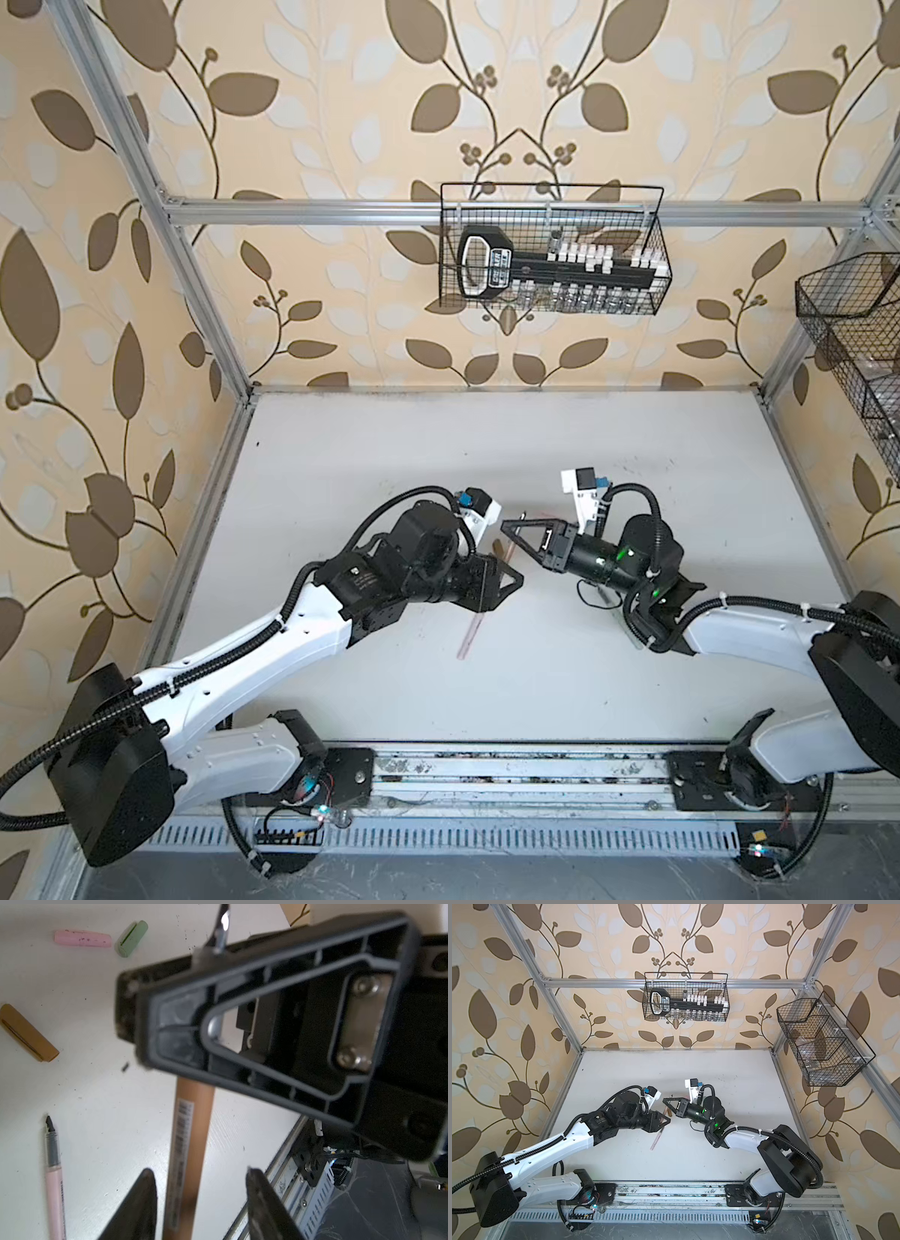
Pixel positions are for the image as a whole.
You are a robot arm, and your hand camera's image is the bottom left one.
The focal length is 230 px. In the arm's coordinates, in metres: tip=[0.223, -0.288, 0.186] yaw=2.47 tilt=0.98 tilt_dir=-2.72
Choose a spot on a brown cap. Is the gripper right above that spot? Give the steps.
Brown cap: at (27, 1032)
Spot straight below the gripper: (100, 1163)
Gap right in the image ≈ -0.081 m
Gap up in the image ≈ 0.105 m
Image right, in the arm's axes = (cos(yaw), sin(yaw)) = (cos(2.47), sin(2.47)) = (-0.783, 0.622)
Image up, in the arm's axes = (-sin(yaw), cos(yaw)) = (-0.622, -0.783)
Move = gap right × image right + gap up × image up = -0.081 × (-0.783, 0.622) + 0.105 × (-0.622, -0.783) = (-0.002, -0.133) m
Target = tip + move = (0.223, -0.288) + (-0.002, -0.133) = (0.221, -0.421) m
Distance to move = √((-0.002)² + (-0.133)²) = 0.133 m
Lined up (within 0.02 m)? 0.133 ≥ 0.02, so no
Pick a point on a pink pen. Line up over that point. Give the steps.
Pink pen: at (55, 1181)
Spot straight below the gripper: (100, 1163)
Gap right in the image ≈ -0.036 m
Gap up in the image ≈ -0.012 m
Image right, in the arm's axes = (cos(yaw), sin(yaw)) = (cos(2.47), sin(2.47)) = (-0.783, 0.622)
Image up, in the arm's axes = (-sin(yaw), cos(yaw)) = (-0.622, -0.783)
Move = gap right × image right + gap up × image up = -0.036 × (-0.783, 0.622) + (-0.012) × (-0.622, -0.783) = (0.036, -0.013) m
Target = tip + move = (0.223, -0.288) + (0.036, -0.013) = (0.259, -0.301) m
Distance to move = √(0.036² + (-0.013)²) = 0.038 m
Lined up already (within 0.02 m)? 0.038 ≥ 0.02, so no
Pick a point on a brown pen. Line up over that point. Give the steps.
Brown pen: at (189, 1130)
Spot straight below the gripper: (100, 1163)
Gap right in the image ≈ -0.019 m (measured parallel to the ground, though from here the point appears right of the landing spot)
Gap up in the image ≈ 0.018 m
Image right, in the arm's axes = (cos(yaw), sin(yaw)) = (cos(2.47), sin(2.47)) = (-0.783, 0.622)
Image up, in the arm's axes = (-sin(yaw), cos(yaw)) = (-0.622, -0.783)
Move = gap right × image right + gap up × image up = -0.019 × (-0.783, 0.622) + 0.018 × (-0.622, -0.783) = (0.004, -0.026) m
Target = tip + move = (0.223, -0.288) + (0.004, -0.026) = (0.227, -0.314) m
Distance to move = √(0.004² + (-0.026)²) = 0.026 m
Lined up already (within 0.02 m)? 0.026 ≥ 0.02, so no
